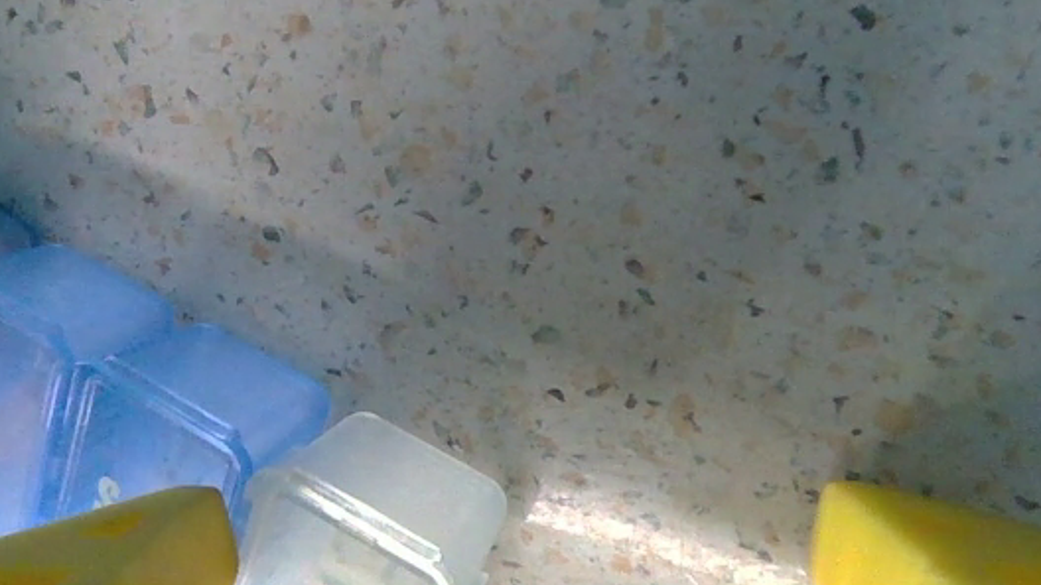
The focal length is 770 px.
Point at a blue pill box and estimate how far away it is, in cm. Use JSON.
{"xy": [196, 406], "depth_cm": 9.7}
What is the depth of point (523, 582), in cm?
10.8
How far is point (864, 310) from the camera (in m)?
0.087
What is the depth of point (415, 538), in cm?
9.0
